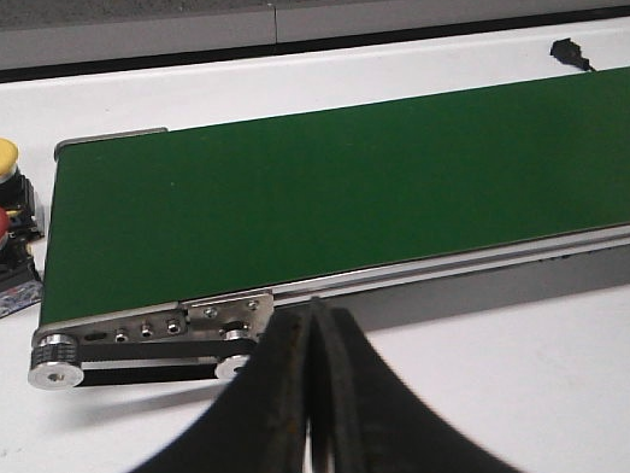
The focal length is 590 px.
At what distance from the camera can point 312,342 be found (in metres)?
0.113

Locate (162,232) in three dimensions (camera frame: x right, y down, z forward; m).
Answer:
(-0.095, -0.003, 0.367)

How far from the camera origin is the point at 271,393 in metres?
0.085

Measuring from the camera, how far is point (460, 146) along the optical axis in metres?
0.418

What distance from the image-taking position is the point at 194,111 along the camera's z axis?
55.3 centimetres

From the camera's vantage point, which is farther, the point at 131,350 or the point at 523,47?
the point at 523,47

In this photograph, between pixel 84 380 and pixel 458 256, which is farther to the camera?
pixel 458 256

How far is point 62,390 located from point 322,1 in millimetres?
420

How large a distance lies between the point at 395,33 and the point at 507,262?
34.5cm

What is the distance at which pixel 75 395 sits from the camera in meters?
0.373

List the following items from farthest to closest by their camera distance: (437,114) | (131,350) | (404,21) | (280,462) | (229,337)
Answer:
(404,21)
(437,114)
(229,337)
(131,350)
(280,462)

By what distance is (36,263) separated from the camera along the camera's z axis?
43.8cm

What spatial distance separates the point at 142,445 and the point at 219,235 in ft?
0.429

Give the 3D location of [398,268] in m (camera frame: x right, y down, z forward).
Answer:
(0.050, 0.019, 0.354)

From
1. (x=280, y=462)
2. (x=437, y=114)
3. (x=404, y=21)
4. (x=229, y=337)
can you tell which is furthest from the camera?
(x=404, y=21)

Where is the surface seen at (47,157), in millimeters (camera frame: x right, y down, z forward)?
(-232, -69, 511)

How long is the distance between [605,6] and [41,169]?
23.74 inches

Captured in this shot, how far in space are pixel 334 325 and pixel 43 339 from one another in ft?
0.841

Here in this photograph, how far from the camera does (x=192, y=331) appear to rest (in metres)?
0.346

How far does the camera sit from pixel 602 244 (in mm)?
379

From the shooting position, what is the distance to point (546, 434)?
0.360 meters

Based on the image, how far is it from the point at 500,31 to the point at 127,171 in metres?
0.445

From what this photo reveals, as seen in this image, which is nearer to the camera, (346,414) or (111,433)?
(346,414)
